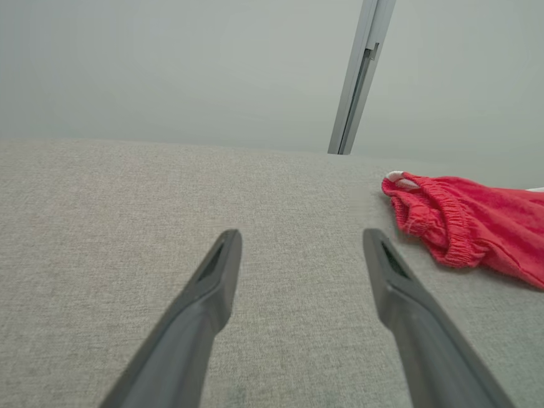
So how far is point <341, 157> from point <418, 153>?
a. 75.5 cm b. 49.2 cm
-> b
What's the distance from my viewpoint to the garment at <534, 240>?
a. 46.5 cm b. 23.2 cm
-> b
Estimate depth: point <305, 0>.
a. 138.2 cm b. 58.5 cm c. 89.9 cm
-> b
